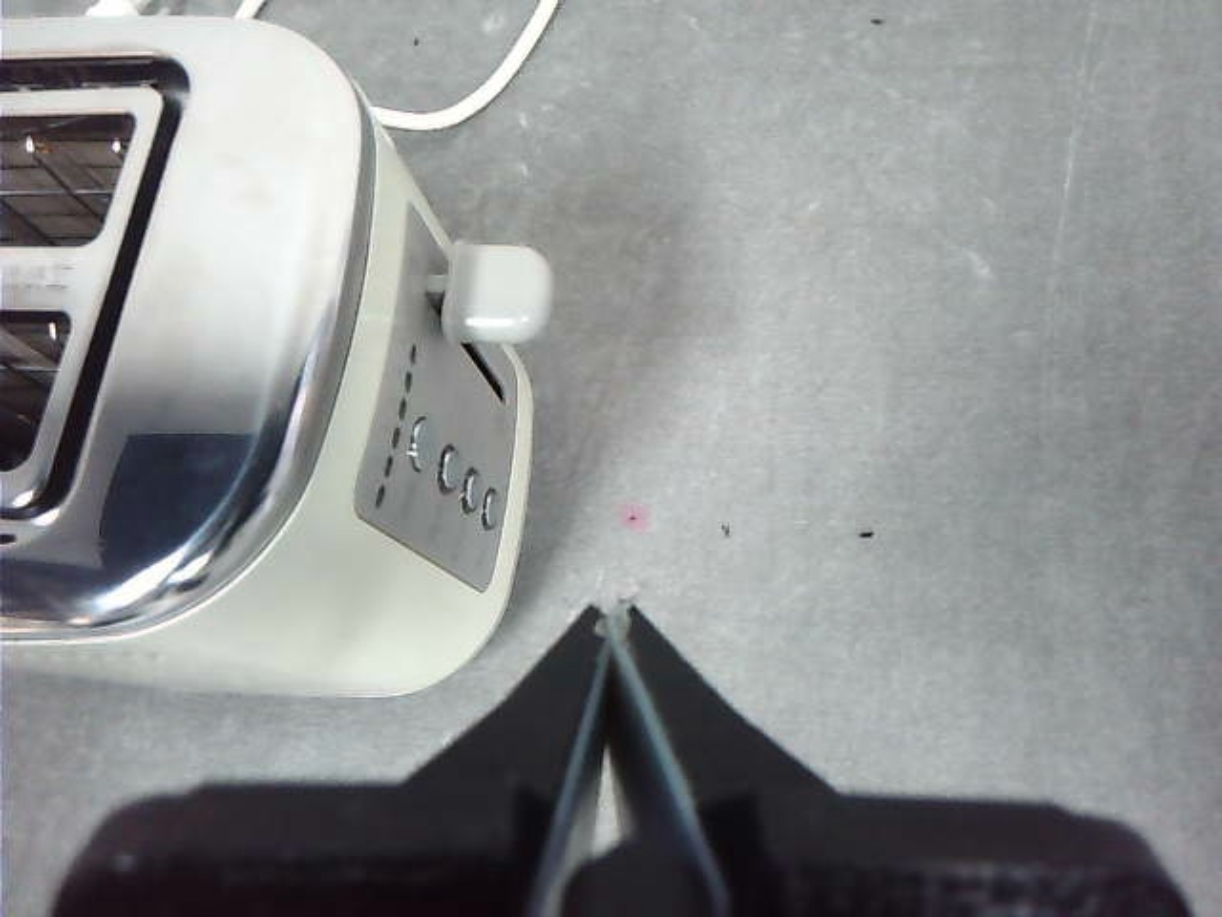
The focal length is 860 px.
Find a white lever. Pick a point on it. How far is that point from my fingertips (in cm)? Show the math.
Where the fingertips would meet: pixel (625, 621), depth: about 13.4 cm
White lever: pixel (499, 285), depth: about 23.0 cm
Ahead = object depth - fingertip depth = 23.0 - 13.4 = 9.6 cm
Right of the fingertips: about -3.4 cm
Down from the fingertips: about -7.1 cm
Total distance = sqrt(ahead^2 + right^2 + down^2) = sqrt(9.6^2 + (-3.4)^2 + (-7.1)^2) = 12.4 cm
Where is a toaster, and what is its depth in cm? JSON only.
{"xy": [264, 390], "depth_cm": 17.7}
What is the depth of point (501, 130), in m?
0.420
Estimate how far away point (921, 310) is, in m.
0.357
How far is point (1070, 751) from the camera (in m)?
0.297
